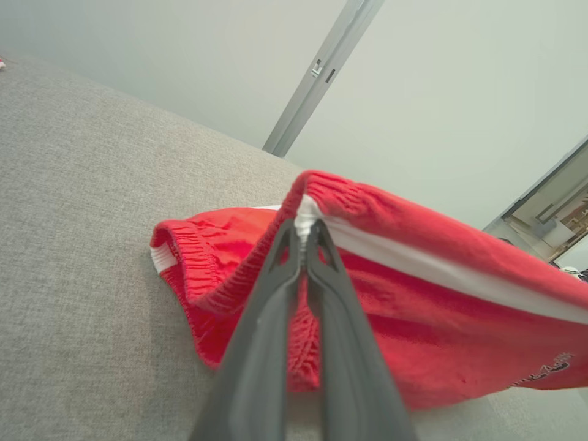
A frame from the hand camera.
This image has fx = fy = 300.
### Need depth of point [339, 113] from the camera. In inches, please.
Point [339, 113] sits about 30.7 in away.

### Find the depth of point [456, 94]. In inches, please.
Roughly 32.3 in from the viewpoint.

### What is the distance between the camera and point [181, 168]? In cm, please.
29.6 cm.

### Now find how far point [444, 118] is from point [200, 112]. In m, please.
About 0.684 m.

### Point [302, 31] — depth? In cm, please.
Maybe 62.6 cm.

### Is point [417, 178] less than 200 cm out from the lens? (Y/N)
Y

